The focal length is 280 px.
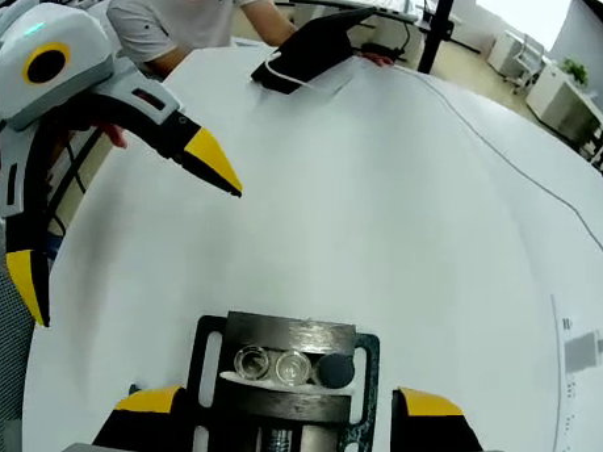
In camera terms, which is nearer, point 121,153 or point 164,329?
point 164,329

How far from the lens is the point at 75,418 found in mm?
130

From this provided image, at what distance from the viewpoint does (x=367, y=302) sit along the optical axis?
21.4 cm

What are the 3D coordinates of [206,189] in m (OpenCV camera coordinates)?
(-0.092, -0.037, 0.262)

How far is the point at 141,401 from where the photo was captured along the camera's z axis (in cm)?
6.9

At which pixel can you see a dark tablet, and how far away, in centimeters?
[314,51], 36.7 centimeters

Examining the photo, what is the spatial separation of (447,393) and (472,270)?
0.12 m

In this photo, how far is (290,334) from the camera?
0.506 ft

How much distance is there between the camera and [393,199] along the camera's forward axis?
0.28 metres

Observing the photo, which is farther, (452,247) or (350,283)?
(452,247)

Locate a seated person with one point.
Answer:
(196, 5)

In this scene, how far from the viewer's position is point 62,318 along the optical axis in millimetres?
176

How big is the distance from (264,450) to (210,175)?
0.17 m

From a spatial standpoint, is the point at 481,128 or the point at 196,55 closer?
the point at 481,128

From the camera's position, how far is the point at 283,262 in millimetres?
227

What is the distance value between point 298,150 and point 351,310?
0.18m

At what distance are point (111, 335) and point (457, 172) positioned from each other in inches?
16.23

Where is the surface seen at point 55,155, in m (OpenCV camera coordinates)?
(-1.312, -0.442, 1.045)

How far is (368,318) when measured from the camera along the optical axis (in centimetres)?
20.7
